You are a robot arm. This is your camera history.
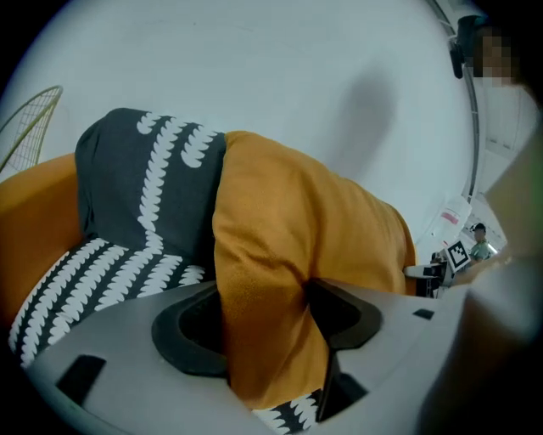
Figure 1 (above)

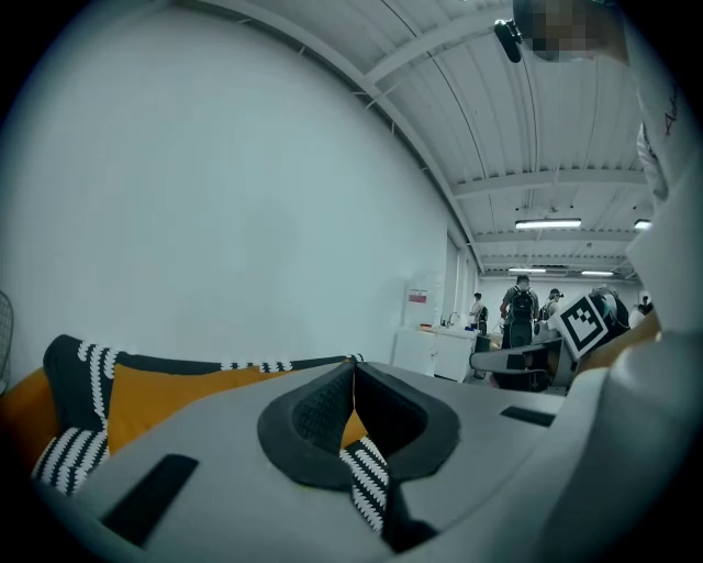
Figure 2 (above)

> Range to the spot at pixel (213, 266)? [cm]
52.9 centimetres
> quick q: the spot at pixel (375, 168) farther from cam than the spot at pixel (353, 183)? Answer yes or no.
yes
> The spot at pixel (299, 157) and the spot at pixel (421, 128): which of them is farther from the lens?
the spot at pixel (421, 128)
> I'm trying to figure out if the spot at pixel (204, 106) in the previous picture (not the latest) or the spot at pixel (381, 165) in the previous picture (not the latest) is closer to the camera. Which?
the spot at pixel (204, 106) in the previous picture (not the latest)
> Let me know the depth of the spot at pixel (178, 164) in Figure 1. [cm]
20.3 centimetres
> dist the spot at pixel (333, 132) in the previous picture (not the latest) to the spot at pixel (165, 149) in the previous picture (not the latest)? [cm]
39.8 centimetres
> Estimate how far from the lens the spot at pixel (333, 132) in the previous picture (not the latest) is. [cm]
29.6 centimetres
